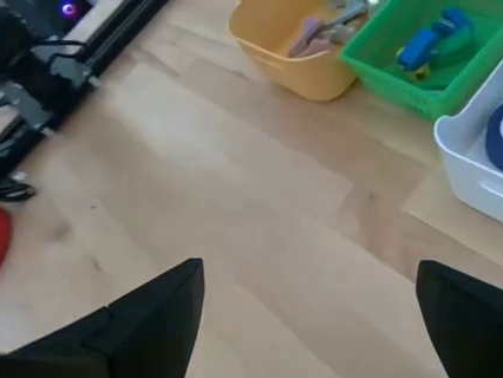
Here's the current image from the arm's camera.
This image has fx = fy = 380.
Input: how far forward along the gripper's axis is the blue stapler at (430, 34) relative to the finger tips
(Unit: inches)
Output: 11.2 in
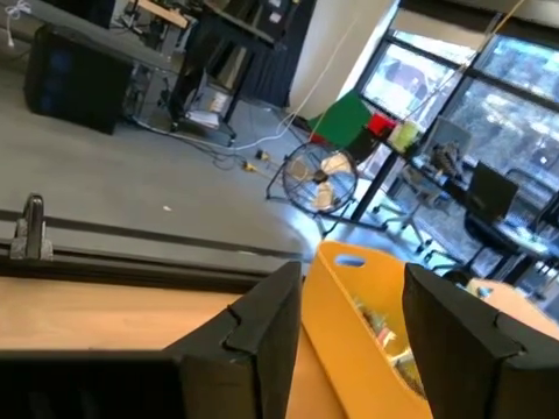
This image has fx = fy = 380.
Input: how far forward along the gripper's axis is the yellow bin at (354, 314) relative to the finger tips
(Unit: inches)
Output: 7.1 in
